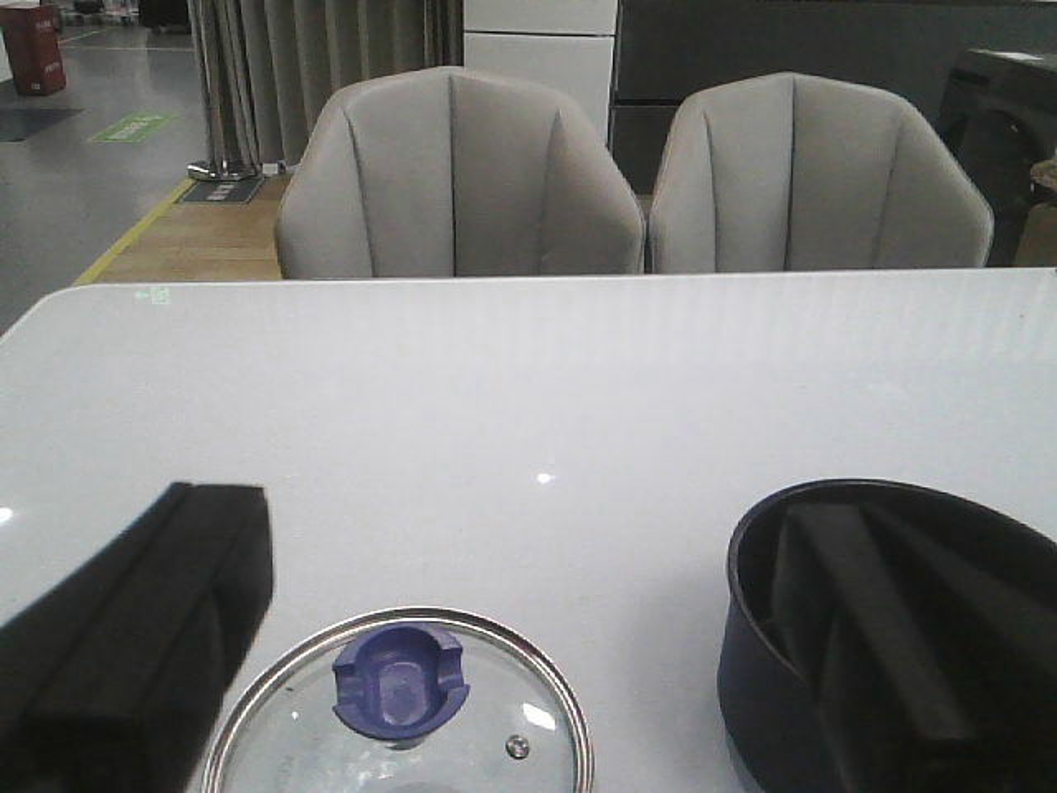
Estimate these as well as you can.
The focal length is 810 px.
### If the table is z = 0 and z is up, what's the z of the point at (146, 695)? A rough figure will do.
approx. 0.28 m

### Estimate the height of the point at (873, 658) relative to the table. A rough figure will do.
approx. 0.28 m

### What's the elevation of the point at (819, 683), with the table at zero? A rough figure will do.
approx. 0.27 m

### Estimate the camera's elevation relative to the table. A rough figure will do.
approx. 0.34 m

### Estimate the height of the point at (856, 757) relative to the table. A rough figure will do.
approx. 0.27 m

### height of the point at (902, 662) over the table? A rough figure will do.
approx. 0.28 m

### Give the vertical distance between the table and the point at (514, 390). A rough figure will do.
approx. 0.00 m

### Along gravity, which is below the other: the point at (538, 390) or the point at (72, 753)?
the point at (538, 390)

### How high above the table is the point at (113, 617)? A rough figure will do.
approx. 0.28 m

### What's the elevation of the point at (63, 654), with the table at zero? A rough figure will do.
approx. 0.28 m

